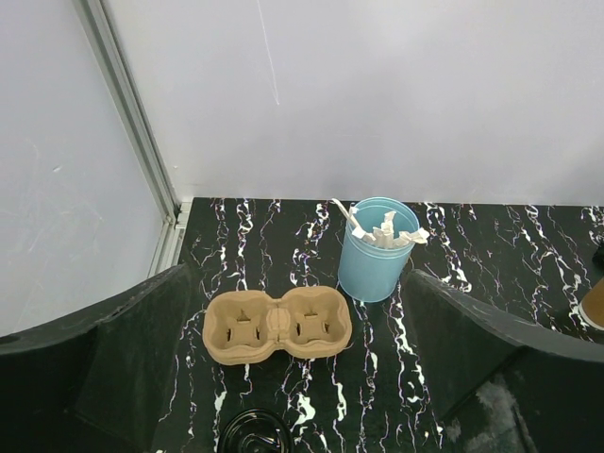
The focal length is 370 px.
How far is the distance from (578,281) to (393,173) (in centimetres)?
39.9

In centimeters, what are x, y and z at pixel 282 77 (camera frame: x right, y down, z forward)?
(-3.2, -23.3, 56.1)

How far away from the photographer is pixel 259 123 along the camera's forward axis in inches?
24.76

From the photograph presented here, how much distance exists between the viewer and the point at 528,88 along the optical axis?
57.7 cm

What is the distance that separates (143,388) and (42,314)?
397mm

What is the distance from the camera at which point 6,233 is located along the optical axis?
0.357 m

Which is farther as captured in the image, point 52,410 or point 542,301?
point 542,301

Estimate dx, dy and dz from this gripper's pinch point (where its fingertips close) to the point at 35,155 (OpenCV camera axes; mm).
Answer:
(-287, -100, 243)

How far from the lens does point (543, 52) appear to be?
53.1 centimetres

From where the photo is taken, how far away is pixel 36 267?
39.9 cm

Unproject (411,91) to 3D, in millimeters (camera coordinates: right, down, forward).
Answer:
(170, -220, 580)

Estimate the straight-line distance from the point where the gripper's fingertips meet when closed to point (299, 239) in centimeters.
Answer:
57.2

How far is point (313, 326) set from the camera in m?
0.584

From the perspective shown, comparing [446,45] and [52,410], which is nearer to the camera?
[52,410]

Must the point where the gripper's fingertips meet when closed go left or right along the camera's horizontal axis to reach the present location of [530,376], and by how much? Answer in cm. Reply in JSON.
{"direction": "right", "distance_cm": 4.5}

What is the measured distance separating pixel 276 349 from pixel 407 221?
28.0cm

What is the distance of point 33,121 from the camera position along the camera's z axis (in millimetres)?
388

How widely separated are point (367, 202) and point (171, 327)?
0.488 metres

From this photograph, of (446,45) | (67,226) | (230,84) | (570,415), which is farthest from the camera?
(230,84)

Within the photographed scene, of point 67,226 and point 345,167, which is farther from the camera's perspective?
point 345,167

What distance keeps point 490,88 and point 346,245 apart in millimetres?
337

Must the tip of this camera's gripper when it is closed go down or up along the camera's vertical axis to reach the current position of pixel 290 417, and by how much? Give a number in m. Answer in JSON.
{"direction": "down", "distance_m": 0.250}

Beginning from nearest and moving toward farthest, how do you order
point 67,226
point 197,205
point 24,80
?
point 24,80 → point 67,226 → point 197,205

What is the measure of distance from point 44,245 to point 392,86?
0.521m

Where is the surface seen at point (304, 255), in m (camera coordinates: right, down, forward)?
(0.002, 0.048, 0.698)

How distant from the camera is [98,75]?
1.653ft

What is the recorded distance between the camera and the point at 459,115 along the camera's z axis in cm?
61.6
